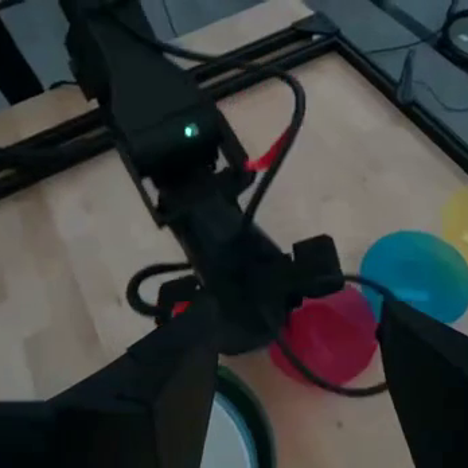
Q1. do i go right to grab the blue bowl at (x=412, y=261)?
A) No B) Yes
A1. B

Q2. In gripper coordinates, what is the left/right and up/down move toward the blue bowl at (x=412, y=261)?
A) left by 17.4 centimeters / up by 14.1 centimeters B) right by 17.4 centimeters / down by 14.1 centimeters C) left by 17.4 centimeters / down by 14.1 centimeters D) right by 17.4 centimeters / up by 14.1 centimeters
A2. B

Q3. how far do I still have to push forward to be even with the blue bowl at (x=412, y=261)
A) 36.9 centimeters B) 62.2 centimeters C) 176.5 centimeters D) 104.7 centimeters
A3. A

